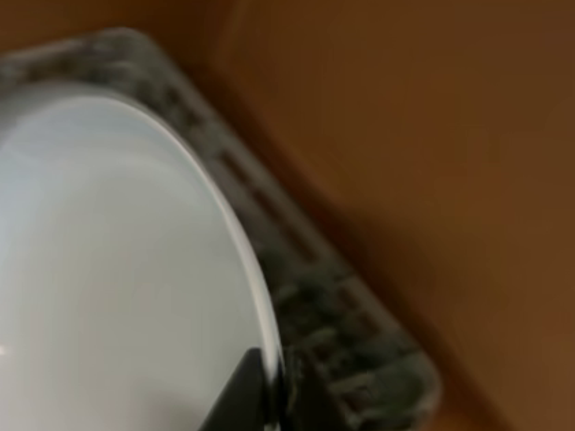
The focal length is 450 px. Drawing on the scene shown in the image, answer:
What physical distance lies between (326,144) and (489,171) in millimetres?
190

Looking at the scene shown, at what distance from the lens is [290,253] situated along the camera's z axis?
1.487ft

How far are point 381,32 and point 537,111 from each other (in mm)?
160

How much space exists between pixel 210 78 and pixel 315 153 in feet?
0.61

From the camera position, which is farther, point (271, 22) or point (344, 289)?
point (271, 22)

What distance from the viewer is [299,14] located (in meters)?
0.48

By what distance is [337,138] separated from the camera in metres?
0.51

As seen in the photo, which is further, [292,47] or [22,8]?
[292,47]

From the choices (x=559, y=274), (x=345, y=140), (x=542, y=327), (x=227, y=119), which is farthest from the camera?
(x=227, y=119)

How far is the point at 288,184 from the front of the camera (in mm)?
563

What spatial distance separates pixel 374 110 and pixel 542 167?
168mm

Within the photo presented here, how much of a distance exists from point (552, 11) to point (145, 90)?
0.39m

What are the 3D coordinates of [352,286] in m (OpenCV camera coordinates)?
(0.064, 0.070, 0.442)

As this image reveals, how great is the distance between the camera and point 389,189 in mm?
484

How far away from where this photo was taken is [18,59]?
0.39 meters

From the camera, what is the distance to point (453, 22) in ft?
1.22

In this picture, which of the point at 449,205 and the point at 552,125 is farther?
the point at 449,205

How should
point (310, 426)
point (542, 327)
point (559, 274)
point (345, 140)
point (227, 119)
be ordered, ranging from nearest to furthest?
point (310, 426), point (559, 274), point (542, 327), point (345, 140), point (227, 119)

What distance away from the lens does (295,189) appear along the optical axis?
56.3 cm

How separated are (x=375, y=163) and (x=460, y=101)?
11.7cm

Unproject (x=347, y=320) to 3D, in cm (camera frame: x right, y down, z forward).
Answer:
(5.8, 10.4, 44.1)

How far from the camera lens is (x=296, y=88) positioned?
0.53 metres

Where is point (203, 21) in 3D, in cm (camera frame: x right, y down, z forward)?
(-10.5, -24.2, 54.4)
